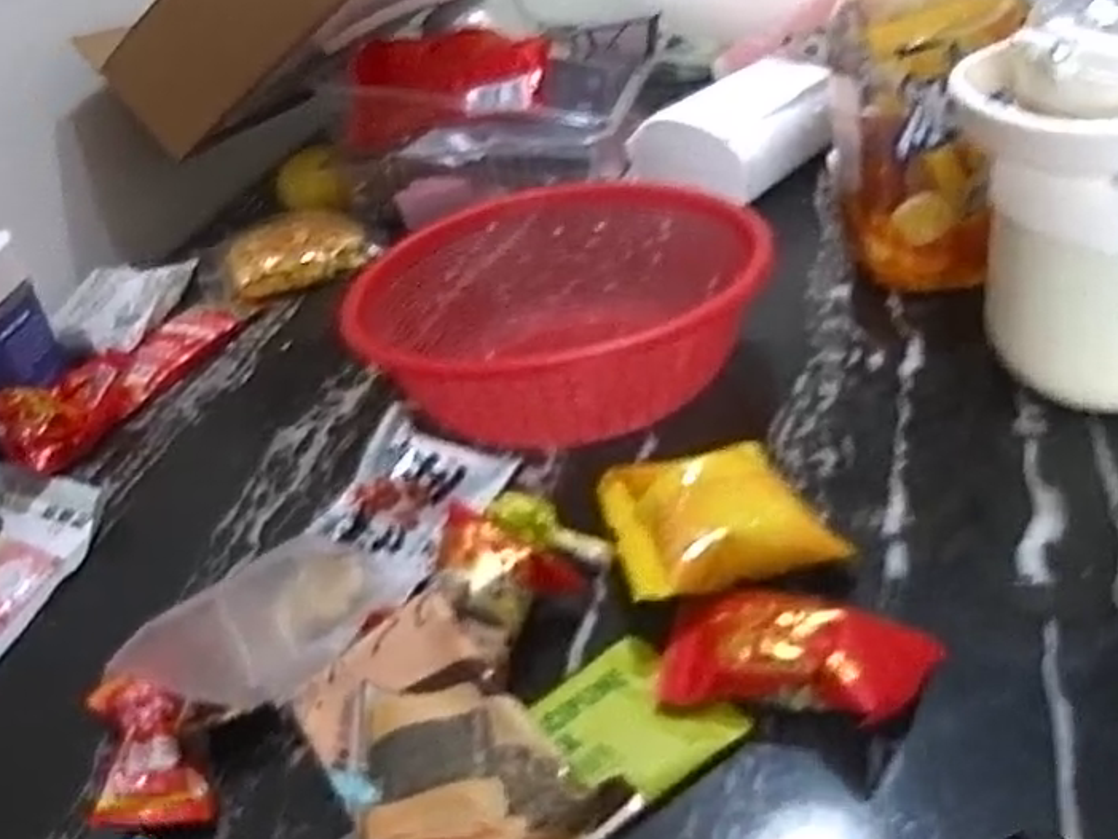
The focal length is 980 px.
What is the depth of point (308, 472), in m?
0.41
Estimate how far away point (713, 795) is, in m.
0.27
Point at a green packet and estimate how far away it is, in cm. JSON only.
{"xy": [602, 720], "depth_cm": 28.0}
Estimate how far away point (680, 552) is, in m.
0.30
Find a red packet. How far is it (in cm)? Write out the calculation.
Pixel: (744, 648)
Endpoints: (668, 644), (932, 670)
Span in the image = √((932 − 668)² + (670 − 644)²) = 265 px
Actual span ≈ 8.0 cm
Distance from the camera = focal length × actual span / span in the image = 980 × 8.0 / 265 = 29.6 cm
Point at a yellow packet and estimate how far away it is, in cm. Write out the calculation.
Pixel: (699, 525)
Endpoints: (615, 540), (804, 502)
Span in the image = √((804 − 615)² + (540 − 502)²) = 193 px
Actual span ≈ 6.2 cm
Distance from the camera = focal length × actual span / span in the image = 980 × 6.2 / 193 = 31.5 cm
